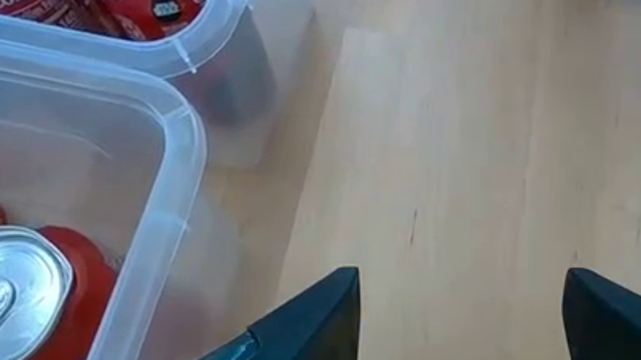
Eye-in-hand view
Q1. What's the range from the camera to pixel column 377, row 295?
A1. Somewhere near 0.304 m.

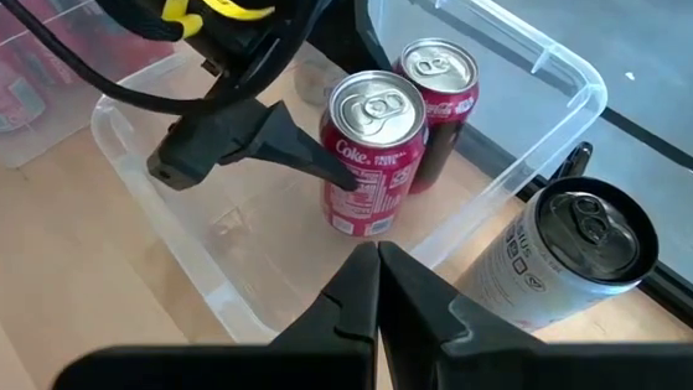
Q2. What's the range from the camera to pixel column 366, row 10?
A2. Somewhere near 0.238 m.

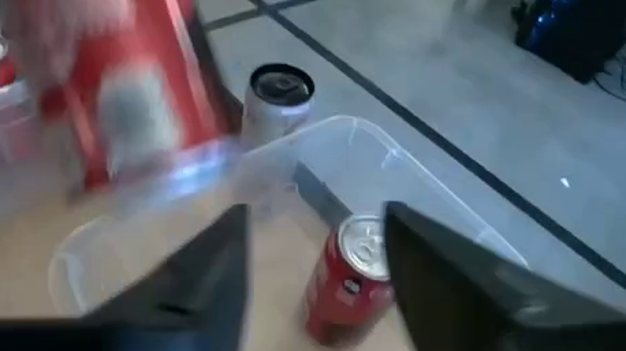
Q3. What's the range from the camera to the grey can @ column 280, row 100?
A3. Somewhere near 0.352 m.

